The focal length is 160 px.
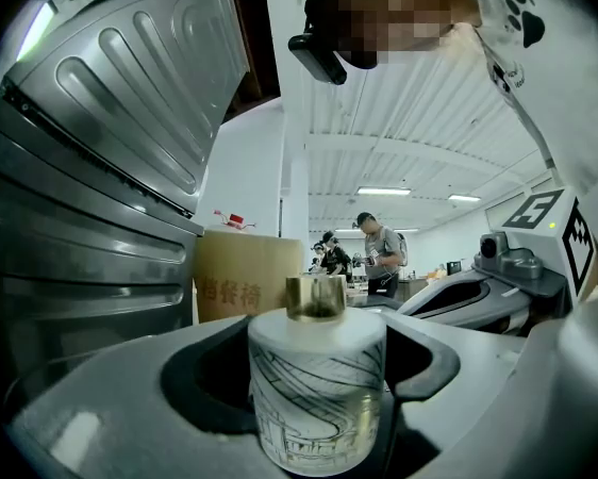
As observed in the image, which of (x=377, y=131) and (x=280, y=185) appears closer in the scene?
(x=280, y=185)

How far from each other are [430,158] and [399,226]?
9.447 ft

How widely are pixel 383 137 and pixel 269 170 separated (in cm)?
181.4

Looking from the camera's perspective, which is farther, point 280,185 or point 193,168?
point 280,185

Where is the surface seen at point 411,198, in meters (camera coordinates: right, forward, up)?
(2.923, 3.569, 1.084)

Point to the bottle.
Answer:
(315, 390)

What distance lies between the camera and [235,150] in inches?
52.08

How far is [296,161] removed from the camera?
2.220 metres

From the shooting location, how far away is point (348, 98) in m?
1.403

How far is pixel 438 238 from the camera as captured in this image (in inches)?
162.36

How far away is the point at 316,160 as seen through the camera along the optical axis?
8.398ft

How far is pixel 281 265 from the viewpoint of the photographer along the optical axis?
0.579m

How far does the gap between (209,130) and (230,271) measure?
18.61 inches

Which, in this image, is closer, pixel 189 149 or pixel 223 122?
pixel 189 149

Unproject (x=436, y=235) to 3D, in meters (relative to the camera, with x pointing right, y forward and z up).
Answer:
(4.506, 4.219, 0.120)

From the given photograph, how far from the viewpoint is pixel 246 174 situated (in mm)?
1269

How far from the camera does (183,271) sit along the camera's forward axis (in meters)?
0.339

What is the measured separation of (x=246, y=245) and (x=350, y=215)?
451.6 centimetres
